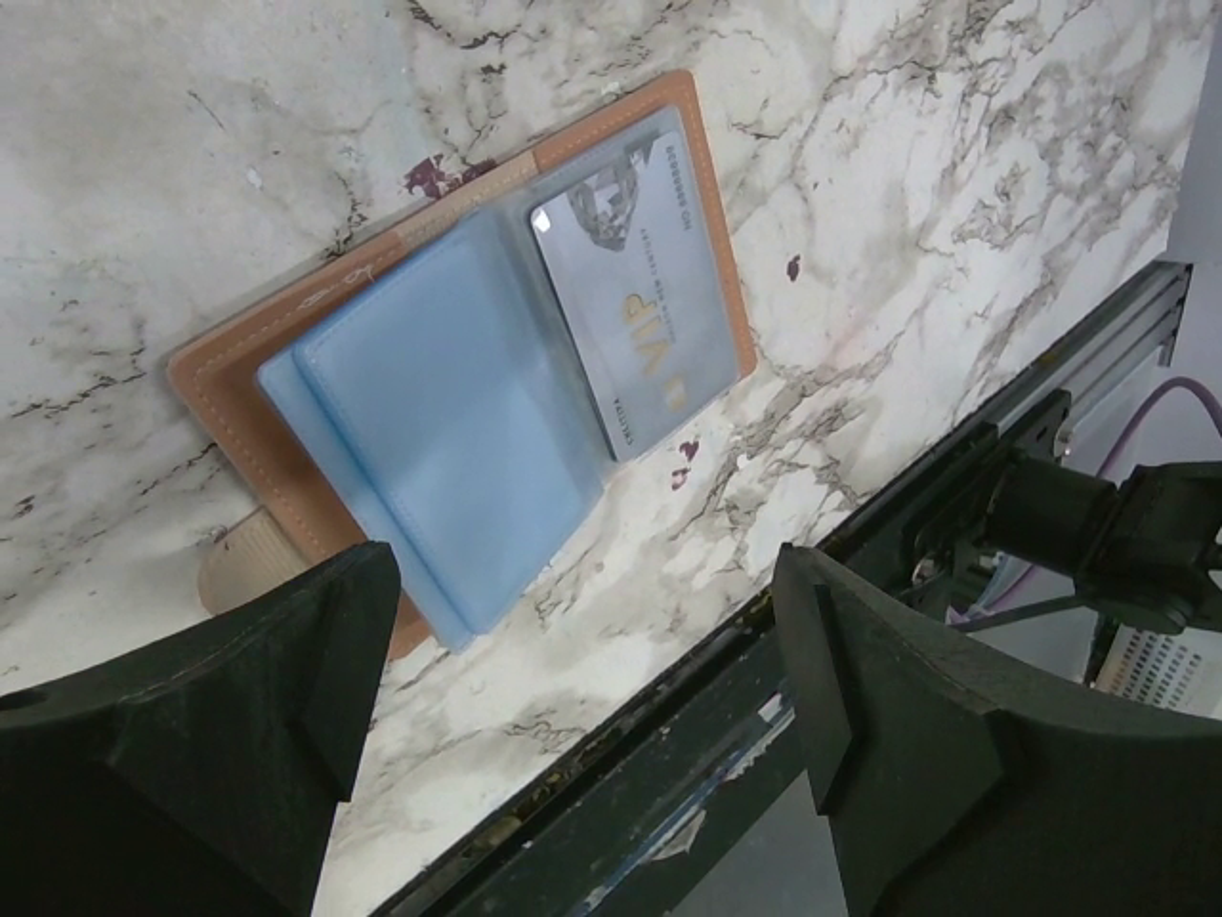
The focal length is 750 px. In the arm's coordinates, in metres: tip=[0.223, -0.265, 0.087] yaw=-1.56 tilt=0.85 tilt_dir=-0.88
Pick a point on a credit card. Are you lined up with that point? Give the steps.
Credit card: at (621, 237)
Where the gripper would land if lowered straight down: (448, 484)
Gap right in the image ≈ 0.063 m
Gap up in the image ≈ 0.055 m
Image right, in the arm's axes = (cos(yaw), sin(yaw)) = (cos(-1.56), sin(-1.56)) = (0.011, -1.000)
Image up, in the arm's axes = (-sin(yaw), cos(yaw)) = (1.000, 0.011)
Move = gap right × image right + gap up × image up = 0.063 × (0.011, -1.000) + 0.055 × (1.000, 0.011) = (0.056, -0.062) m
Goal = tip + move = (0.223, -0.265) + (0.056, -0.062) = (0.279, -0.327) m
Distance to move = √(0.056² + (-0.062)²) = 0.084 m
Lined up (within 0.02 m)? 0.084 ≥ 0.02, so no
